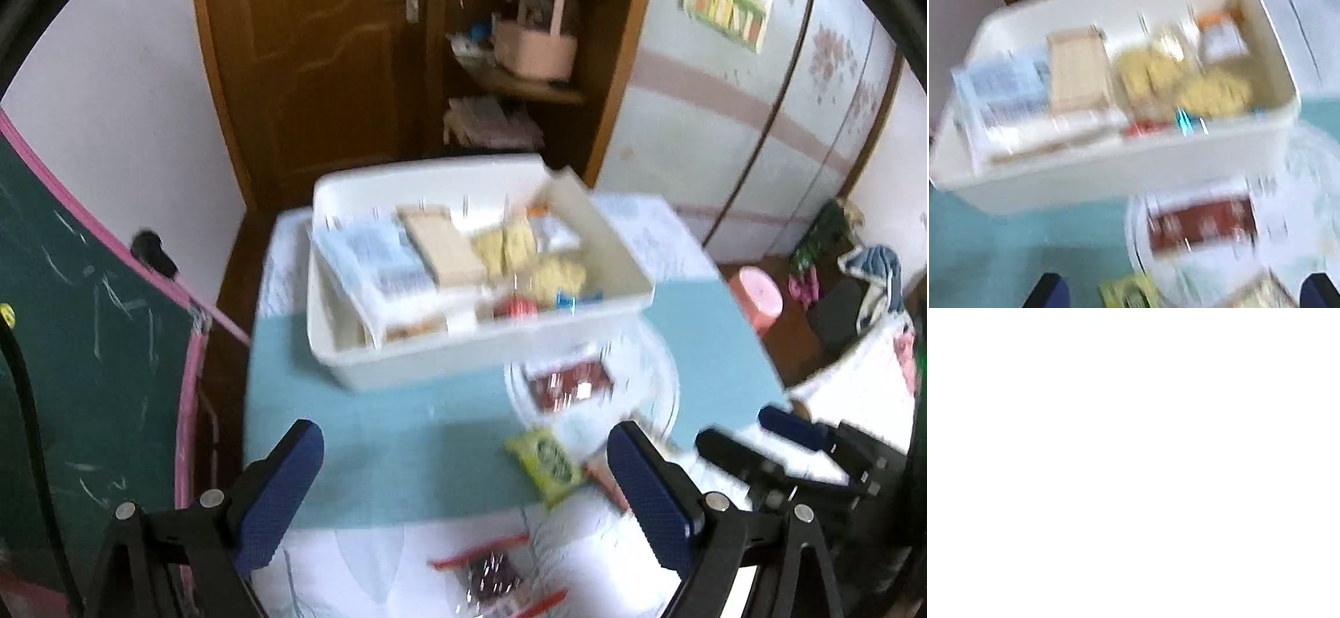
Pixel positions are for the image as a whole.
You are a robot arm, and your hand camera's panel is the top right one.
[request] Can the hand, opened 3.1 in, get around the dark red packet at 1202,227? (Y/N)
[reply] Y
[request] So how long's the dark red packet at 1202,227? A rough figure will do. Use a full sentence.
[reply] Based on the photo, the length of the dark red packet at 1202,227 is estimated at 3 in.
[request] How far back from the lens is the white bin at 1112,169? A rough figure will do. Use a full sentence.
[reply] The white bin at 1112,169 is at a depth of 12 in.
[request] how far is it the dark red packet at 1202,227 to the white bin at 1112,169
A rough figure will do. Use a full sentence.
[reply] distance from the dark red packet at 1202,227 to the white bin at 1112,169 is roughly 3 in
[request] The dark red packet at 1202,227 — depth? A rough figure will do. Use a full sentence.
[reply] From where the picture was taken, the dark red packet at 1202,227 is about 12 in away.
